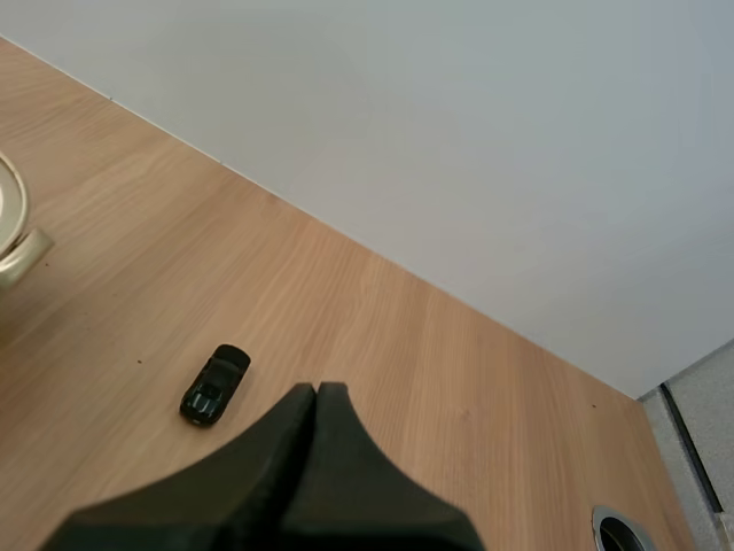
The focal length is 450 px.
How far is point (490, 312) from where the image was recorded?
54.9 cm

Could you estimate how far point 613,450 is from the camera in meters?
0.489

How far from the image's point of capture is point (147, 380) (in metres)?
0.300

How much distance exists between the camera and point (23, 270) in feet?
0.722

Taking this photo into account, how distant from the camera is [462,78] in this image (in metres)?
0.399

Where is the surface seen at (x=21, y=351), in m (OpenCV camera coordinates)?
(-0.218, 0.045, 0.275)

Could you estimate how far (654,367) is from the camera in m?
0.548

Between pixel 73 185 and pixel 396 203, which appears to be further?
pixel 396 203

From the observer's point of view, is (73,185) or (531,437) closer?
(73,185)

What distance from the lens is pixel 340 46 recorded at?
406 mm

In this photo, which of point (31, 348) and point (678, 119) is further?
point (678, 119)

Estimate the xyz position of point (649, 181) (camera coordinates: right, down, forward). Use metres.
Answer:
(0.265, -0.093, 0.417)

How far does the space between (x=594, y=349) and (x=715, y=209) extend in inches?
8.20

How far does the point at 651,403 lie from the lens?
0.573 meters

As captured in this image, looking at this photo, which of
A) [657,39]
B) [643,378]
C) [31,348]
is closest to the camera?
[31,348]

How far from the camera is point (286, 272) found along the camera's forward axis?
43.6 cm

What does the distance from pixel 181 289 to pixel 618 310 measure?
0.465 meters

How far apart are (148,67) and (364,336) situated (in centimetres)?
35.8

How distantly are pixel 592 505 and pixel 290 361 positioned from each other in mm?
316

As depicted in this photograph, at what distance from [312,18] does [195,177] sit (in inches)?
7.77

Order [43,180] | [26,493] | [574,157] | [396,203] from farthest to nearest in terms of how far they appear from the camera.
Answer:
1. [396,203]
2. [574,157]
3. [43,180]
4. [26,493]

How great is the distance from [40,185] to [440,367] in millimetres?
394

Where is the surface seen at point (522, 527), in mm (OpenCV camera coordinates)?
(126, 204, 362)
